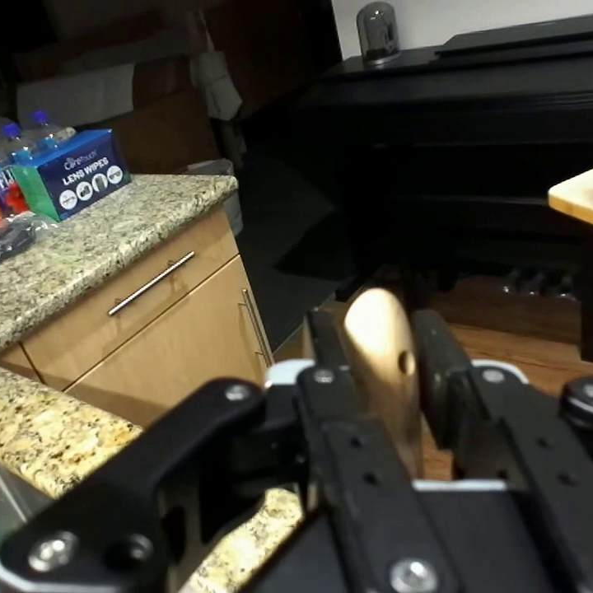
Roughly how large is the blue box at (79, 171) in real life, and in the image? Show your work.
Physical size ≈ 20.1 cm
Endpoints: (25, 198), (119, 153)
Size in the image = sqrt((119 - 25)^2 + (198 - 153)^2) = 104 px
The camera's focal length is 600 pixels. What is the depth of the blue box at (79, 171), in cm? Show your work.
Depth = focal length * physical size / size in the image = 600 * 20.1 / 104 = 116.0 cm
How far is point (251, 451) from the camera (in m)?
0.122
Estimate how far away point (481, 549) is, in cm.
8.8
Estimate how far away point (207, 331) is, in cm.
116.5
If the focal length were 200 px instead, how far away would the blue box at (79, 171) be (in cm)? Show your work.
Depth = focal length * physical size / size in the image = 200 * 20.1 / 104 = 38.7 cm
